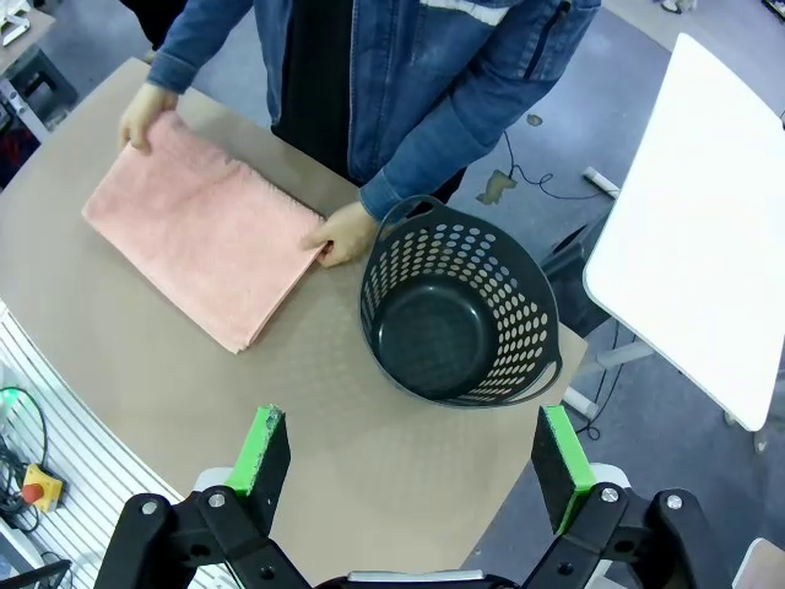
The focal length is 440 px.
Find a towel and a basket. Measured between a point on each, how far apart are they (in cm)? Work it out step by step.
Towel: pixel (194, 217), depth ≈ 69.2 cm
Basket: pixel (459, 315), depth ≈ 72.8 cm
Difference in the image plane ≈ 47.5 cm
Depth difference = 72.8 − 69.2 = 3.6 cm
Straight-line distance = √(difference in the image plane² + depth difference²) = √(47.5² + 3.6²) = 47.6 cm
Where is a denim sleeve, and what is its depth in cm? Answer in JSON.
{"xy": [198, 33], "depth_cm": 55.8}
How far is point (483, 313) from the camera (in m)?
0.717
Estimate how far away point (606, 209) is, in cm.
191.2
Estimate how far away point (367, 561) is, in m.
0.606
